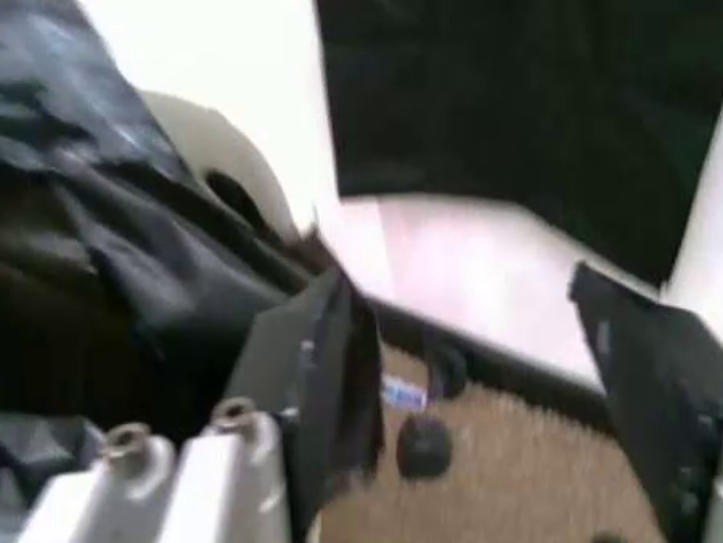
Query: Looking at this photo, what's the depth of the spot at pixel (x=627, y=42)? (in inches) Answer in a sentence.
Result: From where the picture was taken, the spot at pixel (x=627, y=42) is about 13.1 in away.
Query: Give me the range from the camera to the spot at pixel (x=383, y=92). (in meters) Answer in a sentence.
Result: The spot at pixel (x=383, y=92) lies at roughly 0.448 m from the camera.
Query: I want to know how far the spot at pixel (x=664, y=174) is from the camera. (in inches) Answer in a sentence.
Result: From the lens, the spot at pixel (x=664, y=174) is about 14.1 in away.
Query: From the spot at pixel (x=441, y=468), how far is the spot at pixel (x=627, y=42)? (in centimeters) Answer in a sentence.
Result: The distance of the spot at pixel (x=441, y=468) from the spot at pixel (x=627, y=42) is about 37.5 cm.
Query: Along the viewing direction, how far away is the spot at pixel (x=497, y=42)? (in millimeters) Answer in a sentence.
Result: From where the picture was taken, the spot at pixel (x=497, y=42) is about 383 mm away.
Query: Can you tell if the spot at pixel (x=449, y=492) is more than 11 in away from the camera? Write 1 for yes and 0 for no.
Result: 1
